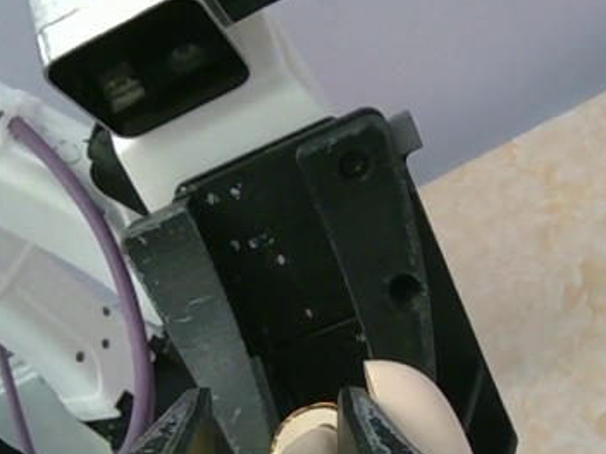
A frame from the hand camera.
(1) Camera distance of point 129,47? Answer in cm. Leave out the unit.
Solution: 17.5
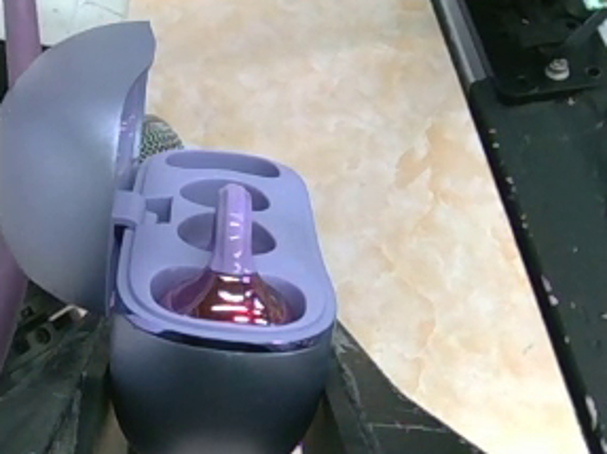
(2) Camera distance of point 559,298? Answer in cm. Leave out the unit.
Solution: 45.8
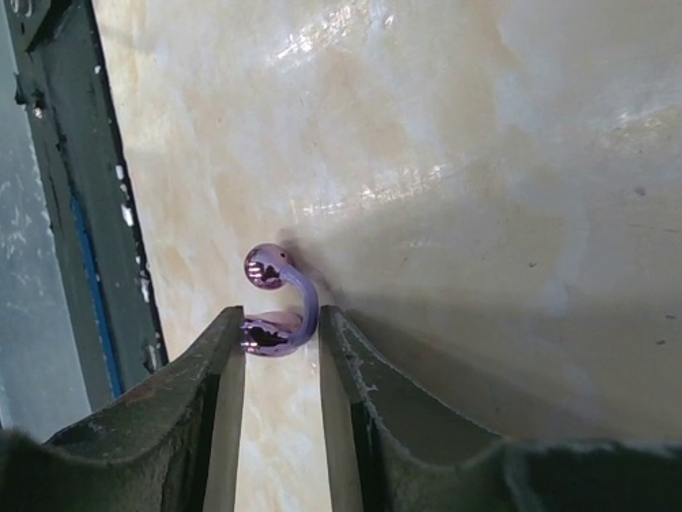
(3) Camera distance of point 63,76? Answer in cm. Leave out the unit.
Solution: 27.3
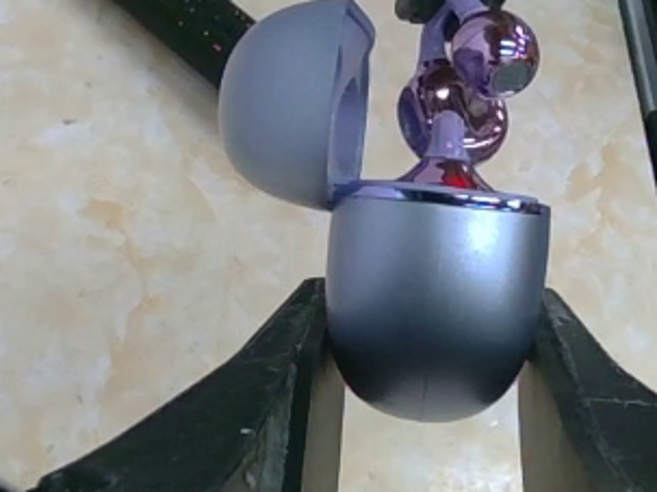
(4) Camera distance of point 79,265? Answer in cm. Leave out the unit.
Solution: 42.7
